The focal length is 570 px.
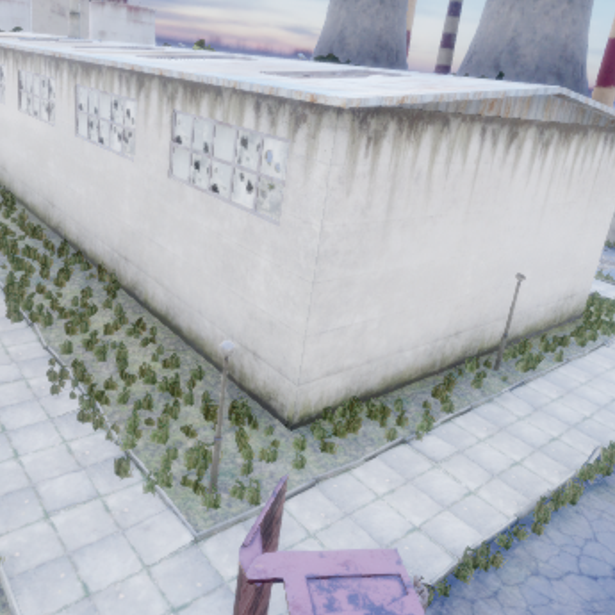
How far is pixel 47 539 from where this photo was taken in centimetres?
1053

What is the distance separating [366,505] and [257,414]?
3788 millimetres

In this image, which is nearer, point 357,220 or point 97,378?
point 357,220

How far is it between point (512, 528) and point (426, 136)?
896cm

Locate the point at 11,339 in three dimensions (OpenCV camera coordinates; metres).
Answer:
(-8.77, 0.88, 16.65)

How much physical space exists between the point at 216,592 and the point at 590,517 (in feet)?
27.6

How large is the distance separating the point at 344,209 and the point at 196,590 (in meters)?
8.00

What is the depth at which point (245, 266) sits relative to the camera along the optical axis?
589 inches

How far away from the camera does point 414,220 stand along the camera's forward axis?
14755mm

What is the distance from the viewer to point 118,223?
20537 millimetres

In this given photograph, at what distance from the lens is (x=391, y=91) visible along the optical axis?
12.5m

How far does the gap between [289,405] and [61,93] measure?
17.5 meters

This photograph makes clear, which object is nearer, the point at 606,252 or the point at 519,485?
the point at 519,485

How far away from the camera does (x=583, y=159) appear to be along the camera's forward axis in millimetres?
19951

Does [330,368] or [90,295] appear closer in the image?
[330,368]

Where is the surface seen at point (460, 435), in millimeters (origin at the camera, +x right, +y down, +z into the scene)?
(3972, 3258, 15574)

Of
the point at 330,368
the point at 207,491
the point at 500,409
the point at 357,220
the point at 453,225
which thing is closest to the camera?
the point at 207,491

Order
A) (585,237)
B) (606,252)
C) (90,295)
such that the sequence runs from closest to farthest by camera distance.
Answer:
1. (90,295)
2. (585,237)
3. (606,252)

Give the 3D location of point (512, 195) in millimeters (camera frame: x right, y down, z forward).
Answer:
(6279, -3541, 17601)

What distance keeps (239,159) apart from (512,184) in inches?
1080

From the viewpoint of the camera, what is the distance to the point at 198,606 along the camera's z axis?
984 centimetres

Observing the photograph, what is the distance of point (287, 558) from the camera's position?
692cm

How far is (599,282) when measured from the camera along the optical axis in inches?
1207
